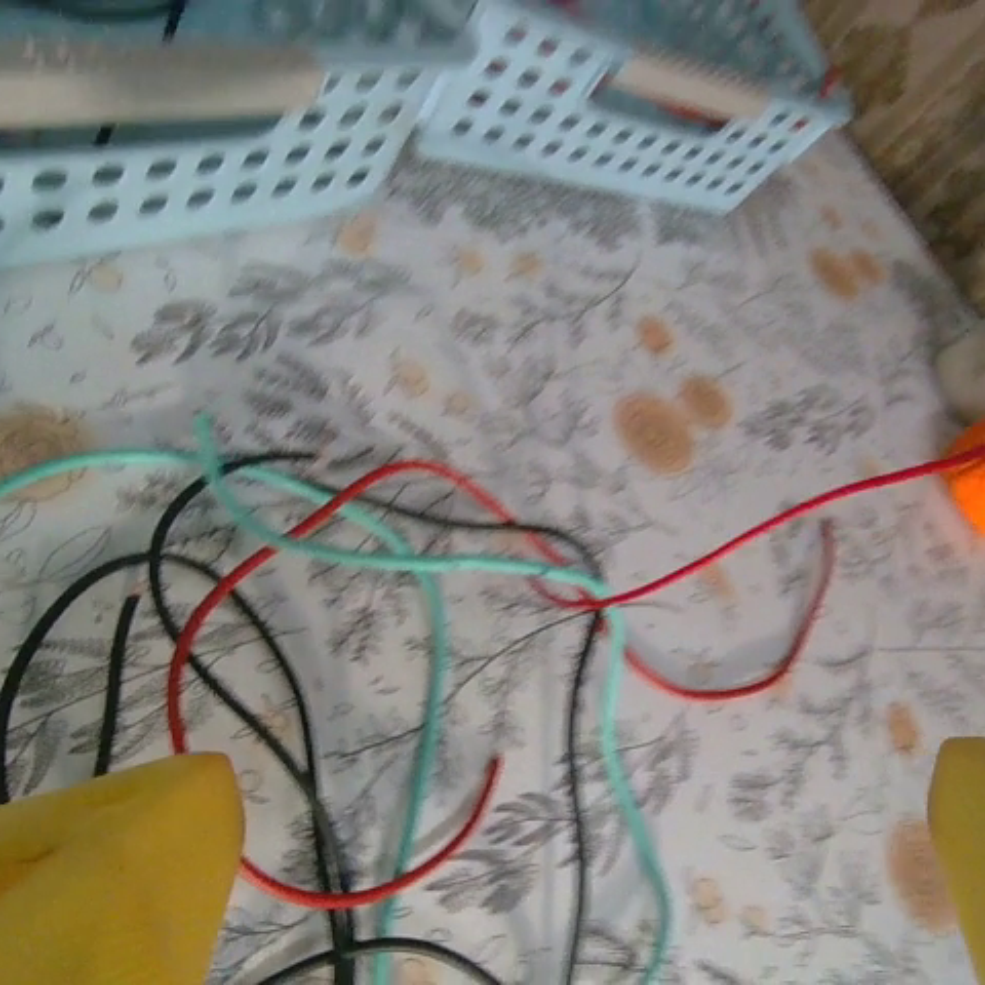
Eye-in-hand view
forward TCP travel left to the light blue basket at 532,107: 291 millimetres
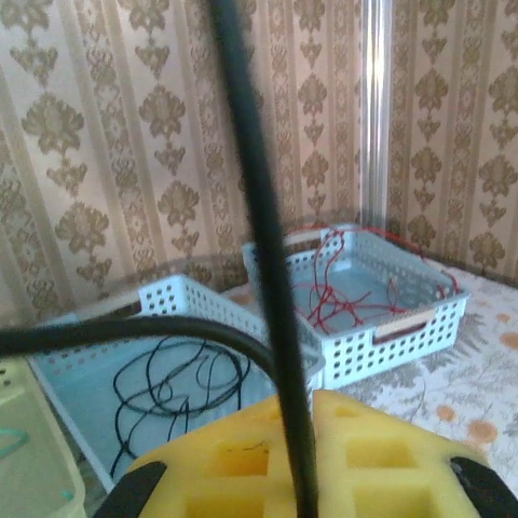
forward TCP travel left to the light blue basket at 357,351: 304 millimetres
